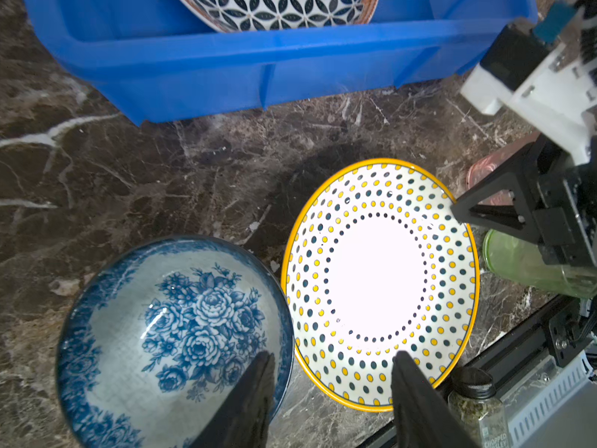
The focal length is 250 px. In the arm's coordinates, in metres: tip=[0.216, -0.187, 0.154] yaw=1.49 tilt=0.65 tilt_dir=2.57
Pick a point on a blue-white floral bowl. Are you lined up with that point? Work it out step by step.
Blue-white floral bowl: at (172, 321)
Where the gripper would land if it went straight down: (293, 323)
Error right in the image ≈ -0.074 m
Error up in the image ≈ -0.003 m
Image right, in the arm's axes = (cos(yaw), sin(yaw)) = (cos(1.49), sin(1.49)) = (0.081, 0.997)
Image up, in the arm's axes = (-sin(yaw), cos(yaw)) = (-0.997, 0.081)
Move = error right · image right + error up · image up = -0.074 · (0.081, 0.997) + (-0.003) · (-0.997, 0.081) = (-0.003, -0.074) m
Goal = tip + move = (0.216, -0.187) + (-0.003, -0.074) = (0.213, -0.261) m
Length of the move = √((-0.003)² + (-0.074)²) = 0.074 m
Lined up (within 0.02 m)? 0.074 ≥ 0.02, so no
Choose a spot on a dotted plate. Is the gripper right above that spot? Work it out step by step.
Dotted plate: at (381, 277)
Where the gripper would land if it went straight down: (293, 323)
Error right in the image ≈ 0.106 m
Error up in the image ≈ 0.015 m
Image right, in the arm's axes = (cos(yaw), sin(yaw)) = (cos(1.49), sin(1.49)) = (0.081, 0.997)
Image up, in the arm's axes = (-sin(yaw), cos(yaw)) = (-0.997, 0.081)
Move = error right · image right + error up · image up = 0.106 · (0.081, 0.997) + 0.015 · (-0.997, 0.081) = (-0.006, 0.107) m
Goal = tip + move = (0.216, -0.187) + (-0.006, 0.107) = (0.210, -0.080) m
Length of the move = √((-0.006)² + 0.107²) = 0.107 m
Lined up (within 0.02 m)? 0.107 ≥ 0.02, so no
